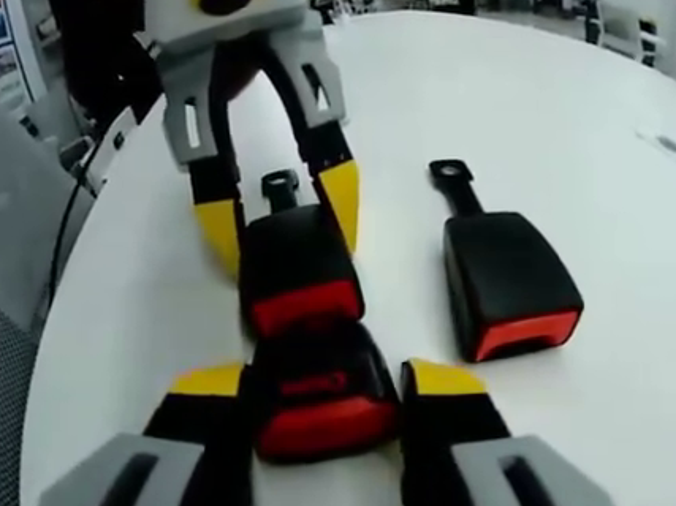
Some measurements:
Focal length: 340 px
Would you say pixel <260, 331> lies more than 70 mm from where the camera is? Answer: yes
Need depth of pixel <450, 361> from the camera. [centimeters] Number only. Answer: 12.9
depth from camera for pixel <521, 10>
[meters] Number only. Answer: 3.965
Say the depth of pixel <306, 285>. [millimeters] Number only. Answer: 129
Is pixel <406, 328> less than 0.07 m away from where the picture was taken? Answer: no
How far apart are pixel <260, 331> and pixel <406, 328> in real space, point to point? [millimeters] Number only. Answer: 62
